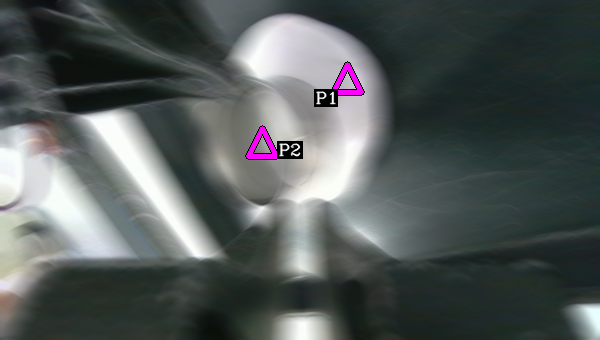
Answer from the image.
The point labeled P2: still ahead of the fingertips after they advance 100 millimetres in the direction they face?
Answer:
no
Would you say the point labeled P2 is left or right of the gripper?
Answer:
left
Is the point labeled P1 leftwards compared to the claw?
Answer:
no
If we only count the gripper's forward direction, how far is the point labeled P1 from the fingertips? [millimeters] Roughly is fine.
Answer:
around 47 millimetres
